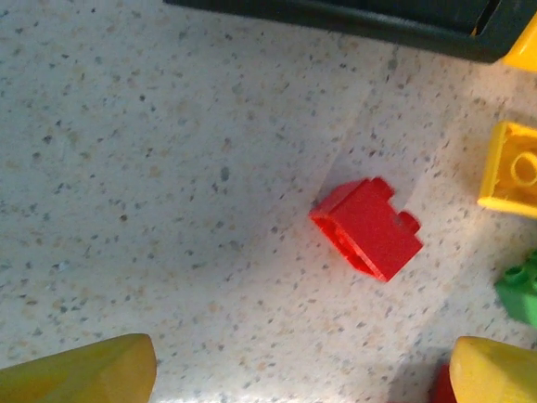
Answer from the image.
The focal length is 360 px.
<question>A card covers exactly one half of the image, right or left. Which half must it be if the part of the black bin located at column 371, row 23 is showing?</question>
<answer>left</answer>
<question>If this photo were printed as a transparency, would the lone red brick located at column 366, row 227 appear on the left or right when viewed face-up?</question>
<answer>right</answer>
